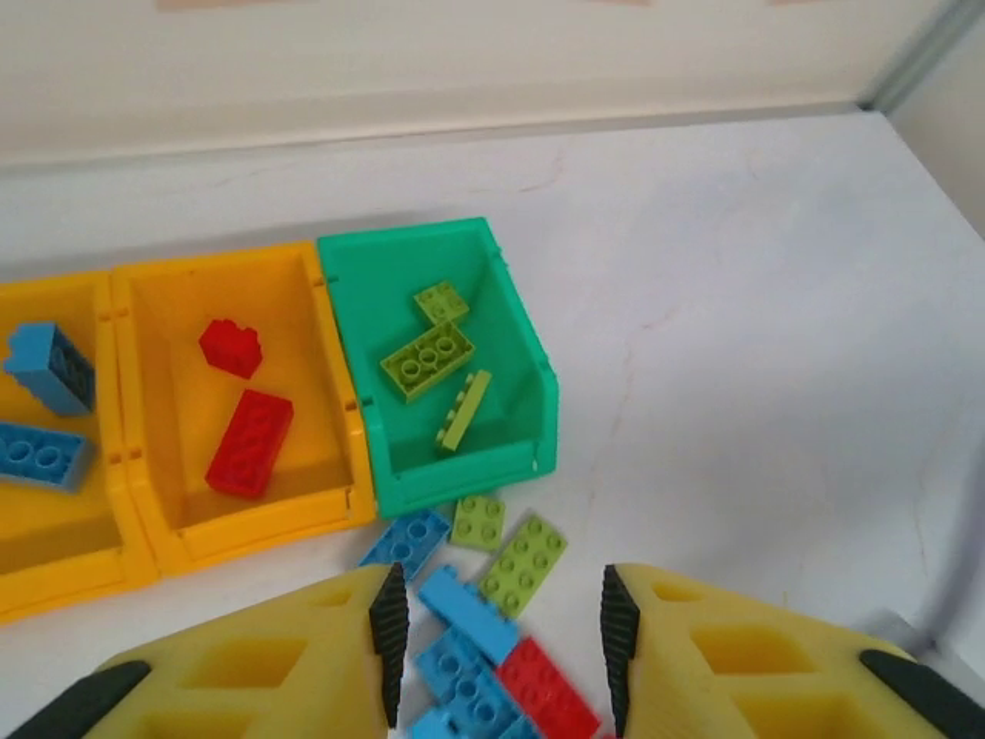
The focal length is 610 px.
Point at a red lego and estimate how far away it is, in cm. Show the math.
Pixel: (240, 468)
Opposite edges: (231, 493), (270, 395)
Apparent size = √((270 − 231)² + (493 − 395)²) = 105 px
Physical size ≈ 6.5 cm
Depth = focal length × physical size ÷ apparent size = 610 × 6.5 ÷ 105 = 37.8 cm
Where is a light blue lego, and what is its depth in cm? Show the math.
Pixel: (46, 362)
Opposite edges: (32, 393), (75, 346)
Apparent size = √((75 − 32)² + (393 − 346)²) = 64 px
Physical size ≈ 3.6 cm
Depth = focal length × physical size ÷ apparent size = 610 × 3.6 ÷ 64 = 34.3 cm
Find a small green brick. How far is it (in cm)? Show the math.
Pixel: (539, 545)
Opposite edges: (503, 552), (542, 580)
Apparent size = √((542 − 503)² + (580 − 552)²) = 48 px
Physical size ≈ 3.0 cm
Depth = focal length × physical size ÷ apparent size = 610 × 3.0 ÷ 48 = 38.1 cm
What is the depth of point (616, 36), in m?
0.57
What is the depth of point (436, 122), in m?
0.59
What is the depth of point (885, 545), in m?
0.46
